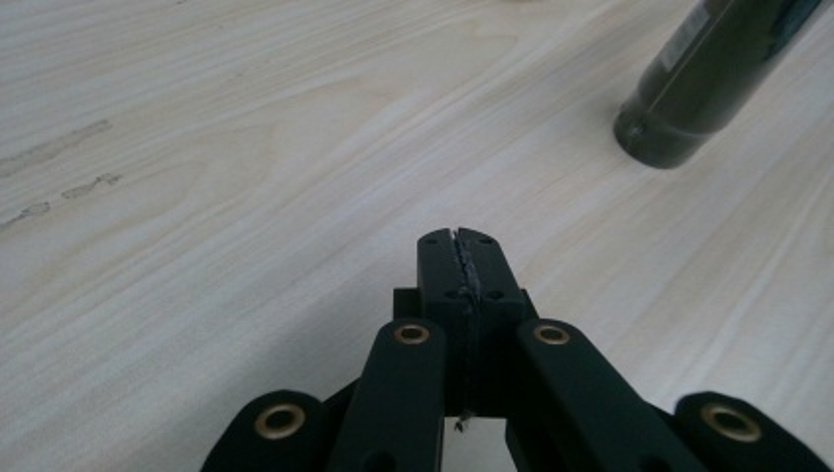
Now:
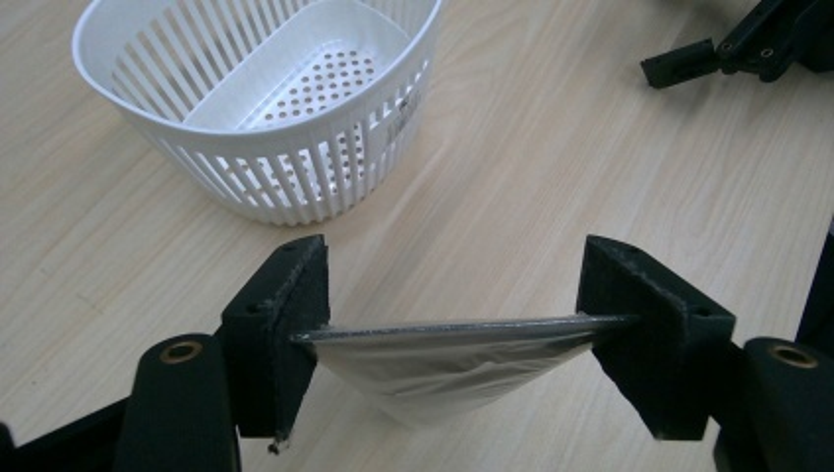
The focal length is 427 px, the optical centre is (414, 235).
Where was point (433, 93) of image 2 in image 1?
out of view
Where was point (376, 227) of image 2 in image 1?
[574, 18]
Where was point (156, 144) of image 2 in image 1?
out of view
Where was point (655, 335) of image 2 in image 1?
on the gripper
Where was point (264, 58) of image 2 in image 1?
out of view
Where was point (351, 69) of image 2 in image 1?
out of view
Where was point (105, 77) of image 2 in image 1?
out of view
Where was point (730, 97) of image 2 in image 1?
out of view
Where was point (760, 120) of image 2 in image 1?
out of view
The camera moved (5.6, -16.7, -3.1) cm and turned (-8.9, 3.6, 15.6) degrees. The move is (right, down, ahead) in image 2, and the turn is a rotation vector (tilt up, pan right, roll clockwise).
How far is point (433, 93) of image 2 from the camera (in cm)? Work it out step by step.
In image 1: out of view, so can't triangulate
Estimated depth: about 28.2 cm
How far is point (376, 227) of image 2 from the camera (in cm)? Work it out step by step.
In image 1: (574, 18)
Lens distortion: small
With the camera's turn undone = (574, 18) rotated by (8.9, -3.6, -15.6) degrees = (481, -104)
Disparity in y = -104 - 227 = -331 px
Pixels from centre = -104 - 235 = -339 px
Depth = (focal length * move down - pixels from centre * move ahead) / disparity = (427 * (-16.7) - (-339) * (-3.1)) / (-331) = (-7130.9 - 1050.9) / (-331) = -8181.8 / (-331) = 24.7 cm
